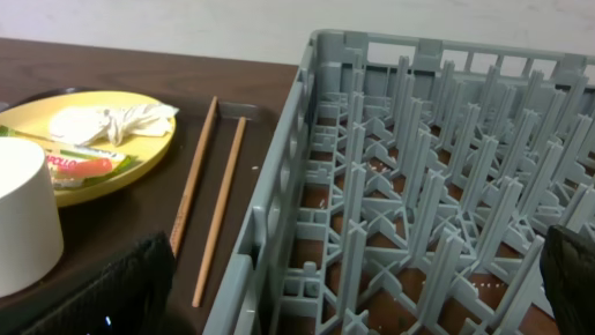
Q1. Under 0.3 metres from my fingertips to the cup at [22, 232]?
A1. yes

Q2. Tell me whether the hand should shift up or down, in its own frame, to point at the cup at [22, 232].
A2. down

